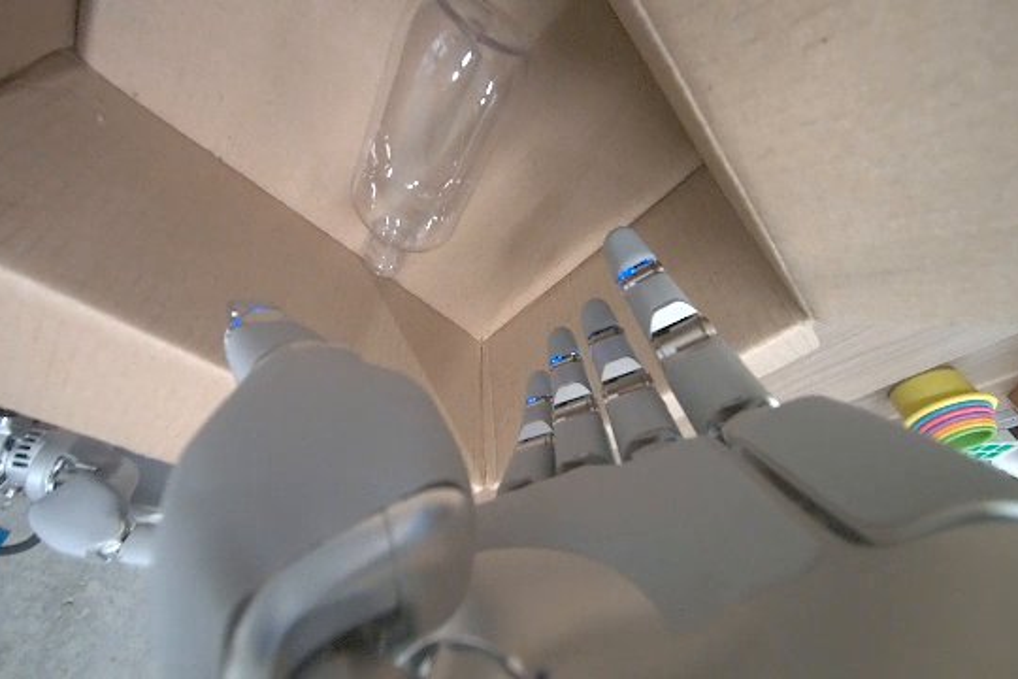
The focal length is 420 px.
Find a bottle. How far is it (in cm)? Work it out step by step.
Position in the image: (428, 115)
Edges: (382, 117), (484, 156)
Apparent span = sqrt((484 - 382)**2 + (156 - 117)**2) = 109 px
Physical span ~ 6.2 cm
Distance = focal length * physical span / apparent span = 420 * 6.2 / 109 = 23.9 cm
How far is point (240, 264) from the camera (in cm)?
23.5
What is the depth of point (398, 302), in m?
0.317
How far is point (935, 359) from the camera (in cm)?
40.4
